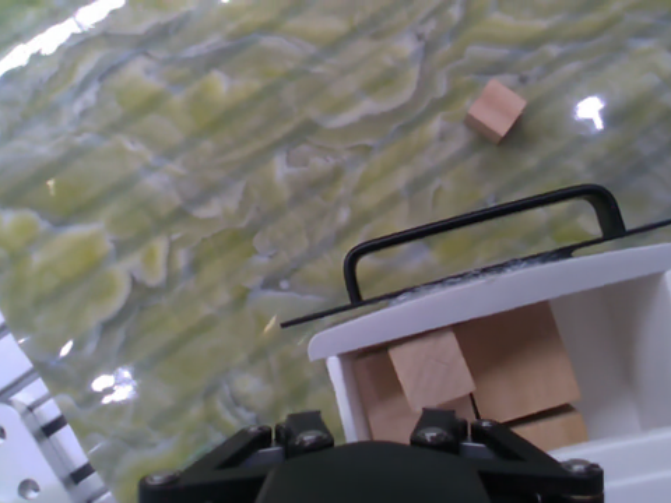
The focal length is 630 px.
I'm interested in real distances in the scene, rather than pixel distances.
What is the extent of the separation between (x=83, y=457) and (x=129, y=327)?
10.0 centimetres

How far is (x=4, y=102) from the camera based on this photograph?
49.5 centimetres

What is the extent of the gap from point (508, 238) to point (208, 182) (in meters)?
0.225

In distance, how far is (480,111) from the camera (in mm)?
430

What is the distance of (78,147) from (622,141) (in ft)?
1.318

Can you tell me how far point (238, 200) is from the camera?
1.559 ft

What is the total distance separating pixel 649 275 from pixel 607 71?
0.211m

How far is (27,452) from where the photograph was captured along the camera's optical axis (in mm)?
475

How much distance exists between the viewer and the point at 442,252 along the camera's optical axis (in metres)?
0.458

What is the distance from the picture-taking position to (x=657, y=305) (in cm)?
29.9

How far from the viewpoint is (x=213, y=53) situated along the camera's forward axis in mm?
481

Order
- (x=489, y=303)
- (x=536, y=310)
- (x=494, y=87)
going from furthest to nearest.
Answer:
(x=494, y=87), (x=536, y=310), (x=489, y=303)

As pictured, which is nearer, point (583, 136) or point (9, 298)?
point (583, 136)

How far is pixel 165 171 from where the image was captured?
1.579 feet

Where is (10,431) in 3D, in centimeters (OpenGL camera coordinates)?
(-23.3, -12.9, -47.7)

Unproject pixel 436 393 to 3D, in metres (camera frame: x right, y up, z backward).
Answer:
(0.048, -0.068, -0.298)

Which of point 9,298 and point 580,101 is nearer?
point 580,101

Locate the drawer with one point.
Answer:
[632, 315]

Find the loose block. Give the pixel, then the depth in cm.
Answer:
(495,108), 42.9 cm
